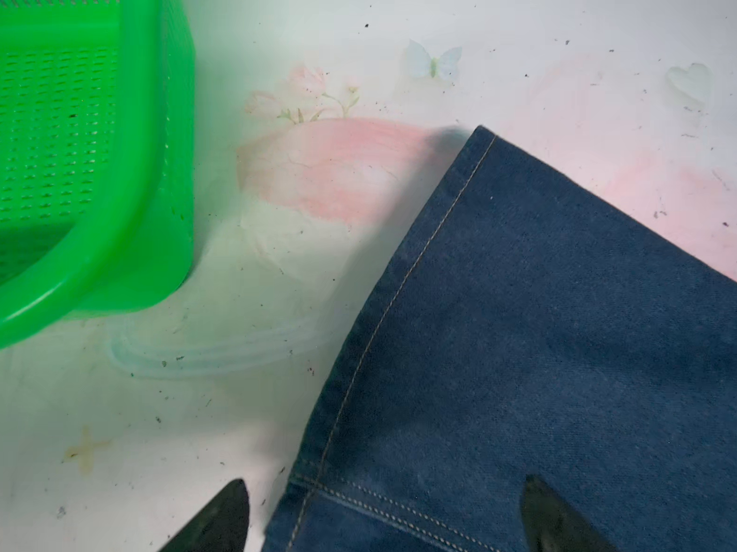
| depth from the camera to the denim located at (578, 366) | 16.7 cm |
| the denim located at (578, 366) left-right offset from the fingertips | 10.1 cm to the right |
